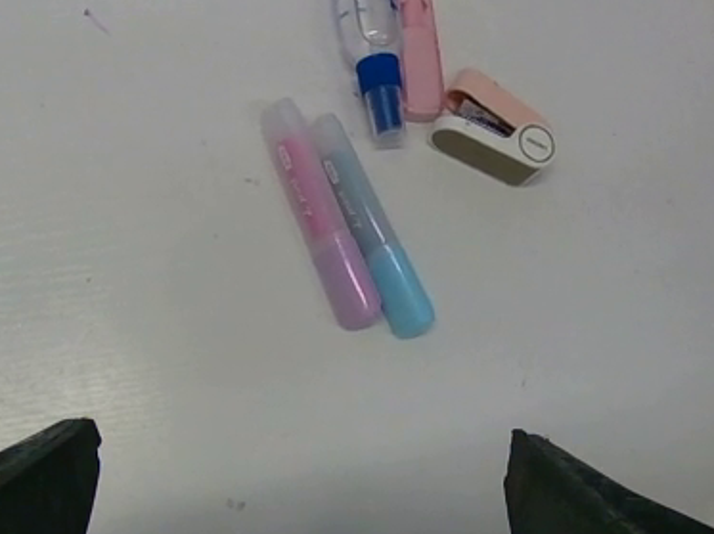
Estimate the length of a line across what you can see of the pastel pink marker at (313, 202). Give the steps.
Actual size: about 12.0 cm
Endpoints: (273, 105), (365, 326)
Apparent size = sqrt((365 - 273)^2 + (326 - 105)^2) = 239 px
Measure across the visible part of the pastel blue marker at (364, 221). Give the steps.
Actual size: about 12.0 cm
Endpoints: (314, 120), (420, 333)
Apparent size = sqrt((420 - 314)^2 + (333 - 120)^2) = 238 px
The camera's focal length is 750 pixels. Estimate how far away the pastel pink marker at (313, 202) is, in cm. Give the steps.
Distance = focal length * actual size / apparent size = 750 * 12.0 / 239 = 37.7 cm
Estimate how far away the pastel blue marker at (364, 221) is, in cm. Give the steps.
Distance = focal length * actual size / apparent size = 750 * 12.0 / 238 = 37.8 cm
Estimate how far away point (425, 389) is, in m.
0.384
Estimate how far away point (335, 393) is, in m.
0.372
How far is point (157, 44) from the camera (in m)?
0.375
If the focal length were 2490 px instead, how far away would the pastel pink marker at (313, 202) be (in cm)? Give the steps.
Distance = focal length * actual size / apparent size = 2490 * 12.0 / 239 = 125.0 cm
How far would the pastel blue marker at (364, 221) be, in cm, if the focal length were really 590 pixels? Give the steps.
Distance = focal length * actual size / apparent size = 590 * 12.0 / 238 = 29.7 cm
